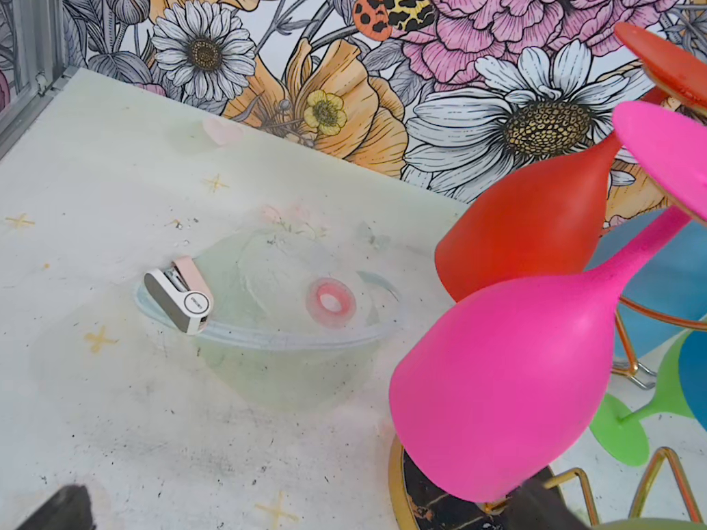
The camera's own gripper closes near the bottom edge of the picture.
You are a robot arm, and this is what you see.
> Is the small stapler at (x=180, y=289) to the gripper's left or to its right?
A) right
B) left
B
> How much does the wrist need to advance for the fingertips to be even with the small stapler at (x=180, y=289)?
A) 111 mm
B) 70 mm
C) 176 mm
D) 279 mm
D
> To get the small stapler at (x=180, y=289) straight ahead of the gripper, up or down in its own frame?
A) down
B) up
A
